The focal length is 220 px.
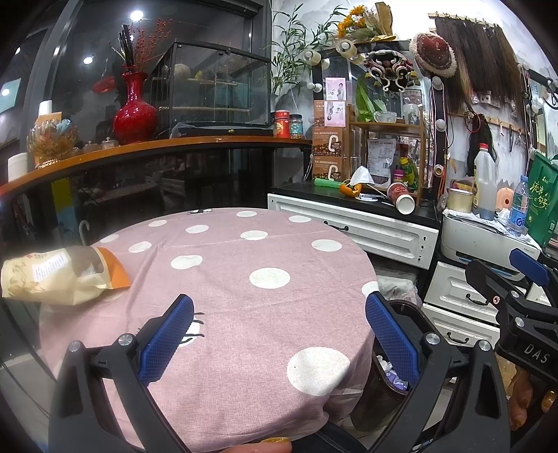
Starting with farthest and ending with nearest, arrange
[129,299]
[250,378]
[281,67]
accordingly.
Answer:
[281,67] → [129,299] → [250,378]

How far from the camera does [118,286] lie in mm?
290

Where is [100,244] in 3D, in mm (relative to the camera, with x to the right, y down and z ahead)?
(-548, 31, 484)

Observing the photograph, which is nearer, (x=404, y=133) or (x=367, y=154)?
(x=404, y=133)

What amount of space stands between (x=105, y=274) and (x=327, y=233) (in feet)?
1.704

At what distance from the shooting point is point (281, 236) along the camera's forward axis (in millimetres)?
544

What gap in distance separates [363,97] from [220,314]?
3.140 feet

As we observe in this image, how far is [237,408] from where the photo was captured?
149mm

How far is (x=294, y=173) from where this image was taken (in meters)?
1.446

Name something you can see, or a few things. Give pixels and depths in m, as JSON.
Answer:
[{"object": "pink polka-dot cloth", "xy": [227, 279], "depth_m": 0.362}]

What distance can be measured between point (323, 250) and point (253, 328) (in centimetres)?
26.2

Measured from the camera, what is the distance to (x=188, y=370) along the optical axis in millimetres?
185

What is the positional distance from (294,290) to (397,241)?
51.7cm

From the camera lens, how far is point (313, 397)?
16.2 cm

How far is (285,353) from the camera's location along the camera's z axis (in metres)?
0.218

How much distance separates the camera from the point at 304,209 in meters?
0.913

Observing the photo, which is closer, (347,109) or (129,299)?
(129,299)

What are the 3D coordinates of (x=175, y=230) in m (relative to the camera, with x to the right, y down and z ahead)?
(-0.310, -0.010, 0.589)
